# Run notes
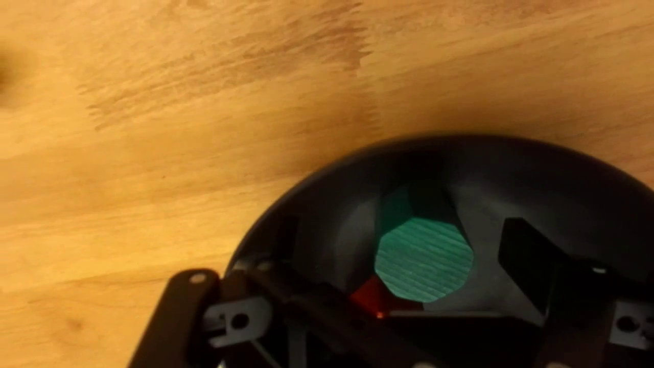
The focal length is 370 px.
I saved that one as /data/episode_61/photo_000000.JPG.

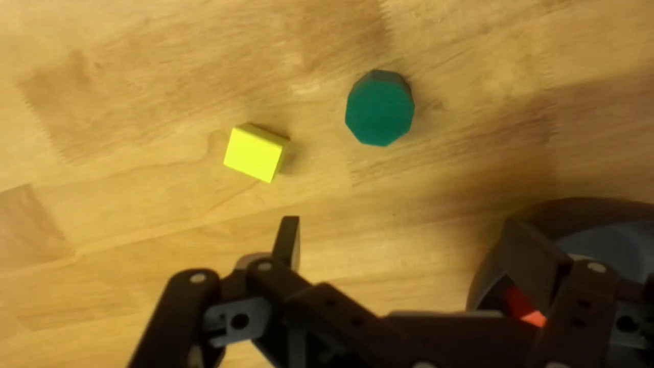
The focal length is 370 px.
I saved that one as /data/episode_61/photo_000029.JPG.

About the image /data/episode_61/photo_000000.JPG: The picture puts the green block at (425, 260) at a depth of 0.149 m.
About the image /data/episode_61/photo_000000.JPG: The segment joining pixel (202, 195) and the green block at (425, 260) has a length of 0.114 m.
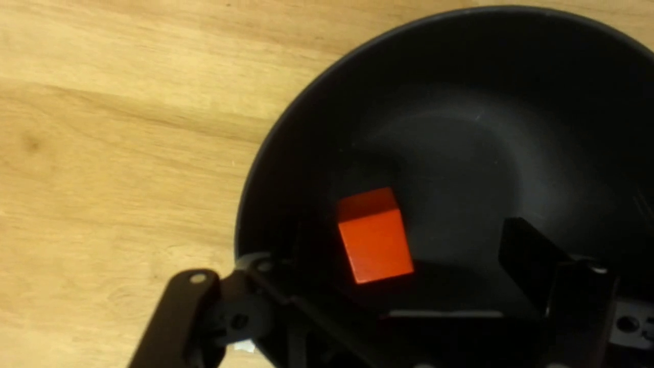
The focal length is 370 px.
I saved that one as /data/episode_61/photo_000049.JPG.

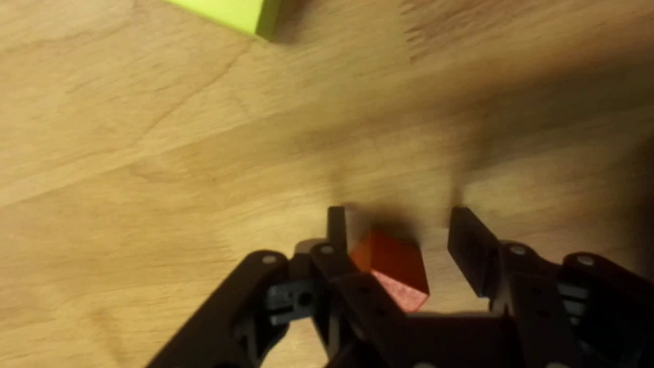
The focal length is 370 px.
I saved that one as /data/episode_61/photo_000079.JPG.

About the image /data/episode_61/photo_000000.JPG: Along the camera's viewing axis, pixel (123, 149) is 0.185 m out.
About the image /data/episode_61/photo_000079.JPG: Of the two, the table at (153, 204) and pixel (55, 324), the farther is pixel (55, 324).
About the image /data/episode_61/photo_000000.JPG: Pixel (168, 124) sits 0.178 m from the camera.
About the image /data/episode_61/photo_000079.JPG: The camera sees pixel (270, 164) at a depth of 0.173 m.
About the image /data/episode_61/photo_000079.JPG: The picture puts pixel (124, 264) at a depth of 0.209 m.
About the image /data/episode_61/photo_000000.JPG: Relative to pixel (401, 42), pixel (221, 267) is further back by 0.053 m.
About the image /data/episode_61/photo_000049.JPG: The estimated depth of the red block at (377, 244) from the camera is 0.167 m.
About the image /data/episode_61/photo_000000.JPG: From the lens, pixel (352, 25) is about 0.155 m away.
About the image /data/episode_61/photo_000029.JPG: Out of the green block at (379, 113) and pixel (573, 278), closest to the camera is pixel (573, 278).
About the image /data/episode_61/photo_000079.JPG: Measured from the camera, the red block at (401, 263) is 0.166 m away.
